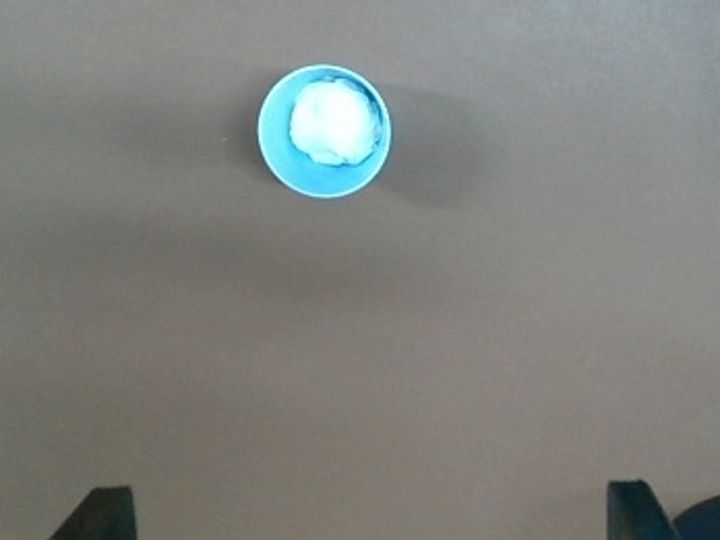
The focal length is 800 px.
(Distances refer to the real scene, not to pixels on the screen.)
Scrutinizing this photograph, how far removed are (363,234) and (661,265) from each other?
209mm

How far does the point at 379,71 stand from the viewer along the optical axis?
52.9cm

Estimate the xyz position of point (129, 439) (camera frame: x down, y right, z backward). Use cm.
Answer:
(12.5, -17.0, -62.2)

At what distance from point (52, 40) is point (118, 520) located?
1.551 ft

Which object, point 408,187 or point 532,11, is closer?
point 532,11

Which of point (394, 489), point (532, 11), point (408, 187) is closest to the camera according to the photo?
point (532, 11)

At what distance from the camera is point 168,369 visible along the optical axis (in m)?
0.60

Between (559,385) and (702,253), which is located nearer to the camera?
(702,253)

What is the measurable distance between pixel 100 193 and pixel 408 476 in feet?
0.99

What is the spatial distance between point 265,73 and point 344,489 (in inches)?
12.20

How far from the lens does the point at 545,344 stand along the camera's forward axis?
0.57 m

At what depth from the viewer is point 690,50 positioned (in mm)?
503

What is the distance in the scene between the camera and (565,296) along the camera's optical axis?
1.829 feet

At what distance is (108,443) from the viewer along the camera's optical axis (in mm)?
624

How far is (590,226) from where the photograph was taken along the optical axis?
0.54 metres

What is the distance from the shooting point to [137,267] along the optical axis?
0.58 metres

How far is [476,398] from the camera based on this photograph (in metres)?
0.58

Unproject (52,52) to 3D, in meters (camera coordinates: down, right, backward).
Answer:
(-0.147, -0.207, -0.548)

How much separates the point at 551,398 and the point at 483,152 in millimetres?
186

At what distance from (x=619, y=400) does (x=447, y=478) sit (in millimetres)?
139

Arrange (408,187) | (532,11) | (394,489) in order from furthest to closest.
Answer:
(394,489) → (408,187) → (532,11)

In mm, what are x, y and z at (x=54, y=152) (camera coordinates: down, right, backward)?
(-82, -210, -567)

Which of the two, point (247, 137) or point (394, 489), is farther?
point (394, 489)
